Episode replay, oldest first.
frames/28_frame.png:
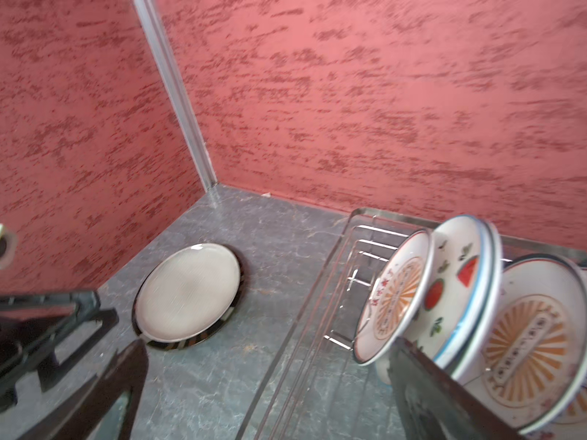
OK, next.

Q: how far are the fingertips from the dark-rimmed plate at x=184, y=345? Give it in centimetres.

Around 36.2 centimetres, I'd say.

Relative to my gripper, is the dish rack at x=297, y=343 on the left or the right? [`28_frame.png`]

I'm going with right.

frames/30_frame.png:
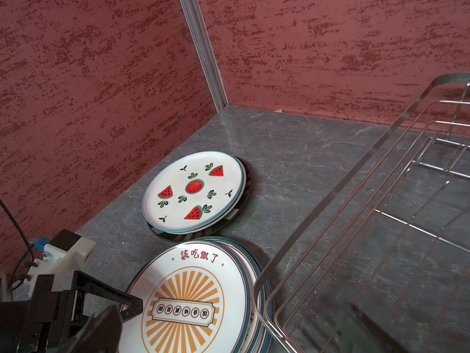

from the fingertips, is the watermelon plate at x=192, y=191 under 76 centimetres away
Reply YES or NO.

YES

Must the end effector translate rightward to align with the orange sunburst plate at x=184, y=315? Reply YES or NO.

NO

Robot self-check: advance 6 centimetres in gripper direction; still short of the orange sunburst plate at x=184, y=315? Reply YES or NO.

YES

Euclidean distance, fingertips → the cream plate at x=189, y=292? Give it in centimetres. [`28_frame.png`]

41.8 centimetres.

